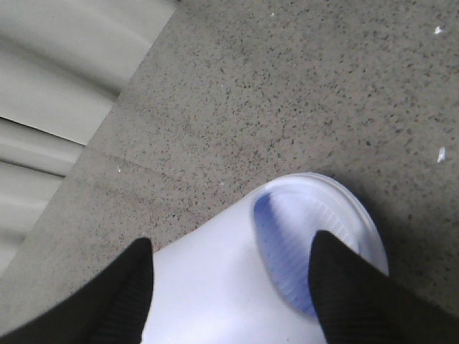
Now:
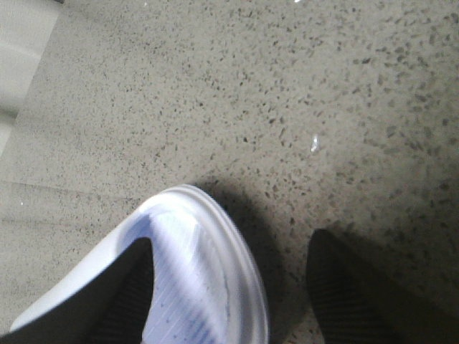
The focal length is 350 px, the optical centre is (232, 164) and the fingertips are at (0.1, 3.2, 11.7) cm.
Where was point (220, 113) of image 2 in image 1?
[343, 118]
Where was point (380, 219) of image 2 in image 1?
out of view
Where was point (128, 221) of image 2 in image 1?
[255, 195]
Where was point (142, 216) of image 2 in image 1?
[266, 193]
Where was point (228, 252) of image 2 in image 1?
[364, 233]
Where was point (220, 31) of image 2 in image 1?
[352, 47]
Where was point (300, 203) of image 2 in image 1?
[420, 203]
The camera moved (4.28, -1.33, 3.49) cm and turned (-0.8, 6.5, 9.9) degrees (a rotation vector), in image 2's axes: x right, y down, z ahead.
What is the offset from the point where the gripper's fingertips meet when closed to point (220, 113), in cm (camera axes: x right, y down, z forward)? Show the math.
Same point in image 1: (343, 118)
Lens distortion: small
With the camera's turn undone = (343, 118) rotated by (0.8, -6.5, -9.9) degrees = (291, 100)
Disparity in x = 291 - 220 = 71 px
Pixels from centre = 291 - 232 = 59 px
Depth = (focal length × move right - pixels from centre × move ahead) / disparity = (350 × 4.28 - 59 × 3.49) / 71 = (1498 - 205.91) / 71 = 1292.09 / 71 = 18.2 cm
Right of the camera = (x - centre x) × depth / focal length = (220 - 232) × 18.2 / 350 = -0.6 cm
Down from the camera = (y - centre y) × depth / focal length = (113 - 164) × 18.2 / 350 = -2.7 cm
From the fingertips = (right, down, depth) - fingertips = (-0.6, -2.7, 18.2) - (0.1, 3.2, 11.7) = (-0.7, -5.9, 6.5) cm
Between the fingers? no
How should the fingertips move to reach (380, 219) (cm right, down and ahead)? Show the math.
Same point in image 1: out of view, so can't triangulate
Estimated depth ≈ 11.6 cm
Right of the camera = (x - centre x) × depth / focal length = (380 - 232) × 11.6 / 350 = 4.9 cm
Down from the camera = (y - centre y) × depth / focal length = (219 - 164) × 11.6 / 350 = 1.8 cm
From the fingertips = (right, down, depth) - fingertips = (4.9, 1.8, 11.6) - (0.1, 3.2, 11.7) = (4.8, -1.4, -0.1) cm
Between the fingers? maybe
